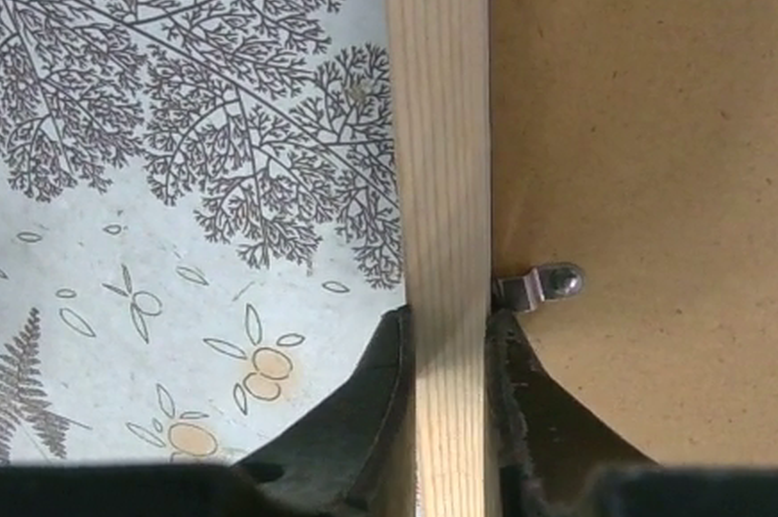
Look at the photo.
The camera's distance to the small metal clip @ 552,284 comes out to 0.15 m.
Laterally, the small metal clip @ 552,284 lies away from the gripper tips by 0.02 m right.
